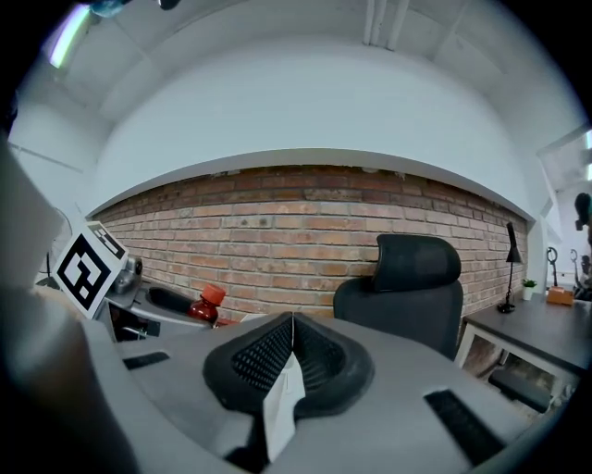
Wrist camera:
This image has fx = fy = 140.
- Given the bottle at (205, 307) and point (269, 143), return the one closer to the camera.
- the bottle at (205, 307)
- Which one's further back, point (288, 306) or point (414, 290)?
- point (288, 306)
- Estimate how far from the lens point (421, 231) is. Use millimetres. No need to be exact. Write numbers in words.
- four hundred seventy-five millimetres
